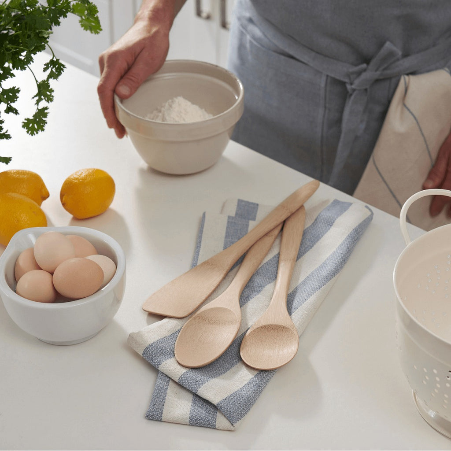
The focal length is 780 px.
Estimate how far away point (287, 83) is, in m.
1.514
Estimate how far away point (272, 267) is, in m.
1.055
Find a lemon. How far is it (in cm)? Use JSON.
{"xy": [87, 192], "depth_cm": 109.3}
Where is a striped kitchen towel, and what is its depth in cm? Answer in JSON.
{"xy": [304, 296], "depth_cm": 100.0}
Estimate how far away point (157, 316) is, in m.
0.985
